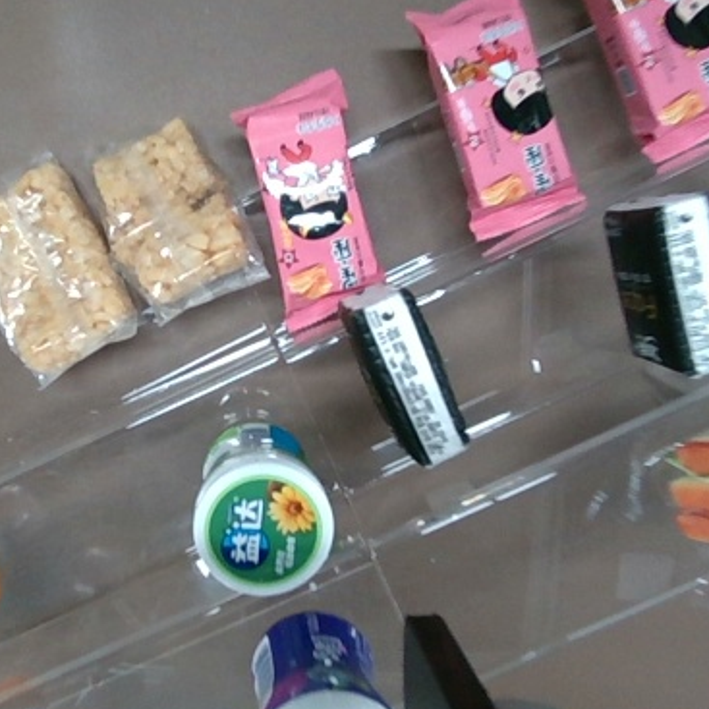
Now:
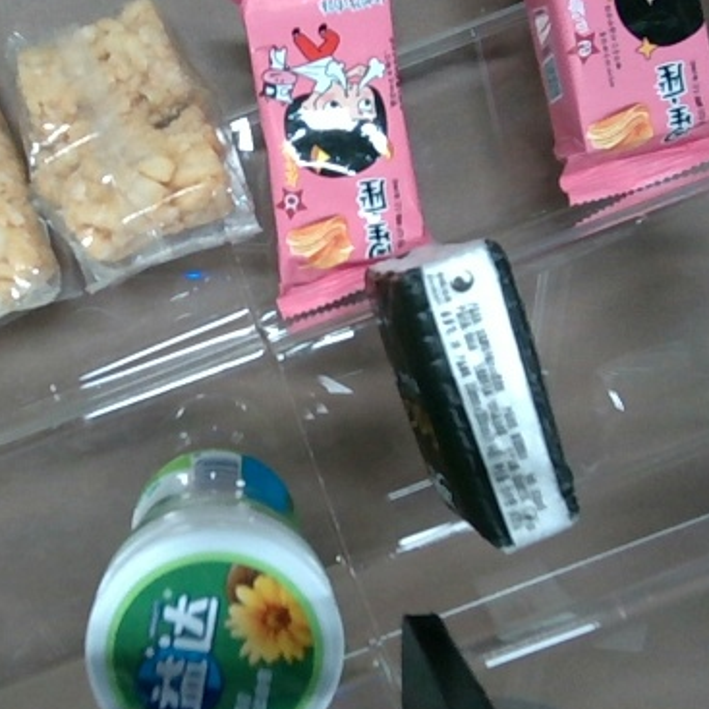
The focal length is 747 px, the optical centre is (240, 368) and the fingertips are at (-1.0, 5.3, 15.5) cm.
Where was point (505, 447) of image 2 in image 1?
[421, 407]
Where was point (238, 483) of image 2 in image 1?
[268, 441]
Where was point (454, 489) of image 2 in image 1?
[397, 434]
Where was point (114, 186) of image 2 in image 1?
[171, 256]
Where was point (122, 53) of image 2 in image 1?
[166, 159]
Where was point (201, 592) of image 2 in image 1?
[253, 497]
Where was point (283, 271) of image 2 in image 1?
[286, 302]
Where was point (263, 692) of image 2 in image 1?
[291, 549]
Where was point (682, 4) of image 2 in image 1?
[536, 107]
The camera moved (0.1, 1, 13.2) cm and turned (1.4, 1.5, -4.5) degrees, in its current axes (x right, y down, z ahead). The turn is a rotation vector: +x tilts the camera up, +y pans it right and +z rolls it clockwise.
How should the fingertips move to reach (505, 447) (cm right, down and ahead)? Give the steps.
Match in image 1: (421, 407)
Lens distortion: small
Corrected for the turn = (421, 407) rotated by (-1.4, -1.5, 4.5) degrees = (396, 438)
Shift in x = 396 - 505 = -109 px
Pixels from centre = 396 - 240 = 156 px
Depth = (focal length · move right - pixels from centre · move ahead) / shift = (747 · 0.1 - 156 · 13.2) / (-109) = (74.7 - 2059.2) / (-109) = -1984.5 / (-109) = 18.2 cm
Right of the camera = (x - centre x) · depth / focal length = (505 - 240) · 18.2 / 747 = 6.5 cm
Down from the camera = (y - centre y) · depth / focal length = (447 - 368) · 18.2 / 747 = 1.9 cm
Offset = (right, down, depth) - fingertips = (6.5, 1.9, 18.2) - (-1.0, 5.3, 15.5) = (7.5, -3.4, 2.7) cm
Would closing now pinch that exact spot? no
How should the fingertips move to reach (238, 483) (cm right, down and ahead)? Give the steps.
Match in image 1: (268, 441)
Lens distortion: small, but the shift is too small to rely on once the turn is undone
Depth ≈ 19.9 cm
Right of the camera = (x - centre x) · depth / focal length = (238 - 240) · 19.9 / 747 = -0.1 cm
Down from the camera = (y - centre y) · depth / focal length = (483 - 368) · 19.9 / 747 = 3.1 cm
Offset = (right, down, depth) - fingertips = (-0.1, 3.1, 19.9) - (-1.0, 5.3, 15.5) = (0.9, -2.2, 4.4) cm
Would closing now pinch that exact spot? no
